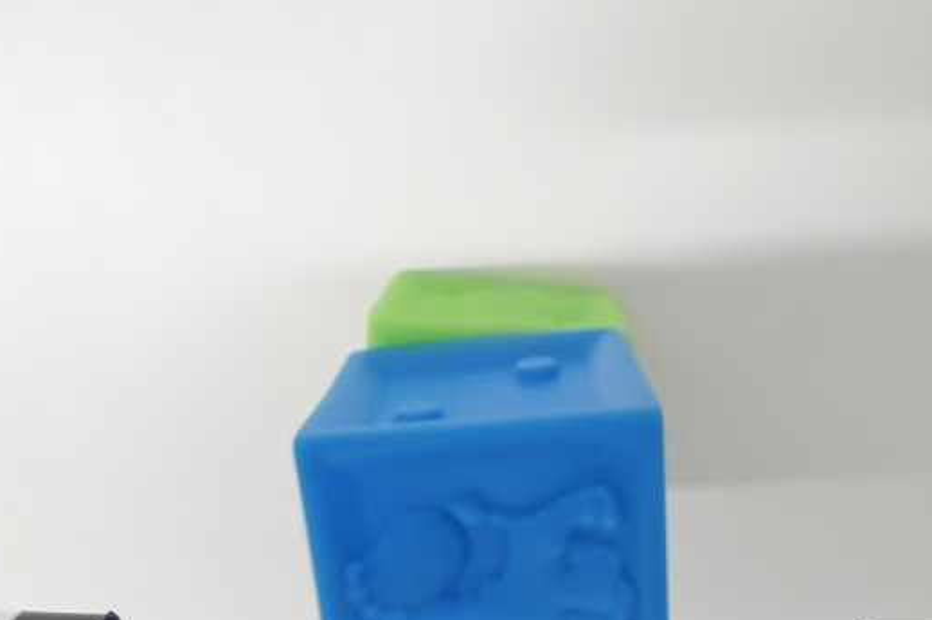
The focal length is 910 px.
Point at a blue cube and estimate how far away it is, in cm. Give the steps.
Pixel: (483, 477)
Endpoints: (313, 550), (664, 520)
Span in the image = sqrt((664 - 313)**2 + (550 - 520)**2) = 352 px
True span ~ 5.3 cm
Depth = focal length * true span / span in the image = 910 * 5.3 / 352 = 13.7 cm
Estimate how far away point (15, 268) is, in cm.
22.6
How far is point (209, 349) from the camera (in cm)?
23.2
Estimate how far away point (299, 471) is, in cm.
13.3
